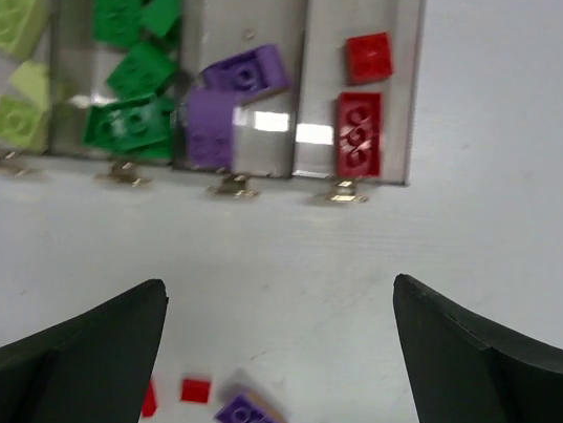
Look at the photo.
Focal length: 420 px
gripper needs to line up with the green brick seen at (143, 73). which way should it move sideways, left or right?
(a) left (b) right
a
Is the straight-line separation between the green lego seen at (11, 19) and the gripper's fingertips more than 40 cm?
(a) Yes (b) No
b
Is the end effector's horizontal position to the right of the purple studded brick seen at (245, 417)?
(a) No (b) Yes
b
Does a forward translation of 8 cm carry the gripper's fingertips past the point level with the green brick seen at (143, 73)?
(a) No (b) Yes
a
Which vertical direction in the frame gets the purple studded brick seen at (245, 417) over to the green brick seen at (143, 73)?
(a) down (b) up
b
Is 4.7 cm forward too far, in the sense that the gripper's fingertips would go past the purple studded brick seen at (245, 417)?
(a) Yes (b) No
a
